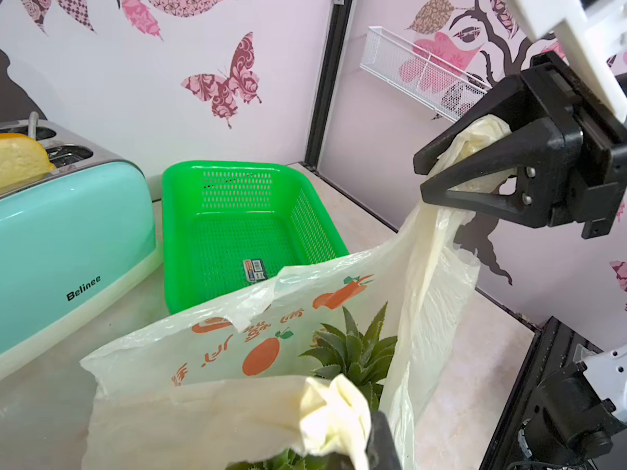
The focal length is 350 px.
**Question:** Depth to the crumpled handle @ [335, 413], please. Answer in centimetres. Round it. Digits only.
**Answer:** 8

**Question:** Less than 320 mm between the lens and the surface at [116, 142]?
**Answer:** nope

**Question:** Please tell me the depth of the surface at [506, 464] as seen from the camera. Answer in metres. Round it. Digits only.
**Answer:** 0.44

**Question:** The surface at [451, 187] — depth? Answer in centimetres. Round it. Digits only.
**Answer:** 21

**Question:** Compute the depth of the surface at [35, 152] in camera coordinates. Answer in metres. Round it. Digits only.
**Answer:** 0.43

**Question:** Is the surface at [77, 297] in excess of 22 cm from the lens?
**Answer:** yep

